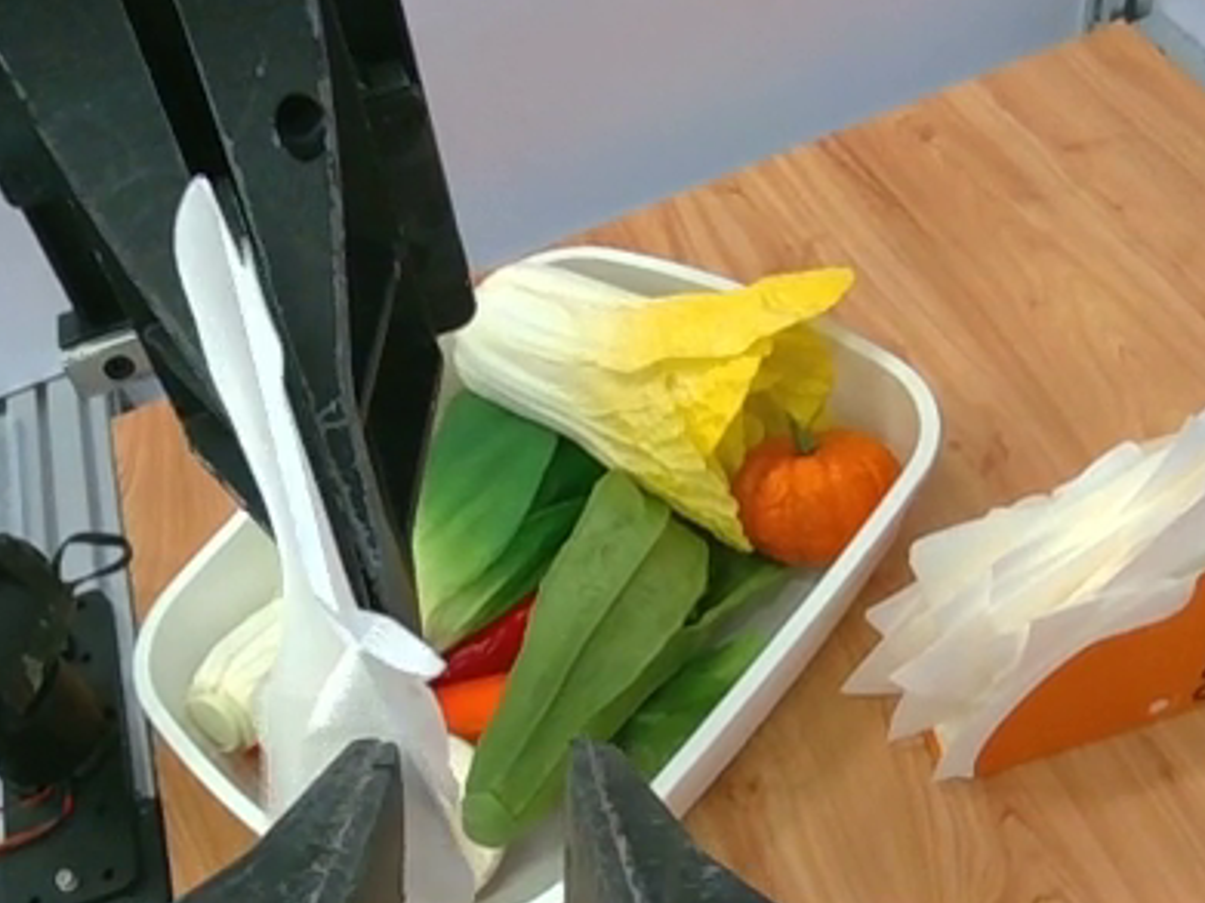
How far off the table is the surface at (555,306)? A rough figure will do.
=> About 10 centimeters
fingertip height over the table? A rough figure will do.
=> About 43 centimeters
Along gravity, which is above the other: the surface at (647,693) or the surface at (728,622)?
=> The surface at (647,693)
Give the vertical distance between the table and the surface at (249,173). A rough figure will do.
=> About 44 centimeters
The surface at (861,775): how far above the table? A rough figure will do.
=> About 0 centimeters
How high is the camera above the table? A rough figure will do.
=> About 55 centimeters
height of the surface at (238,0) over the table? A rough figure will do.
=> About 46 centimeters
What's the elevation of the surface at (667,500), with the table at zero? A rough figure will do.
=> About 7 centimeters
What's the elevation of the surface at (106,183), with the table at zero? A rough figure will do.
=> About 45 centimeters
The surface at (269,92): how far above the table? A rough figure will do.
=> About 45 centimeters
